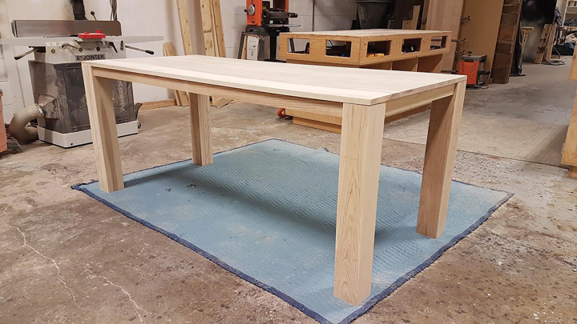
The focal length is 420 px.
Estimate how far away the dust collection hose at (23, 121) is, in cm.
305.5
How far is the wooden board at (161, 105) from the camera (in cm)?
453.9
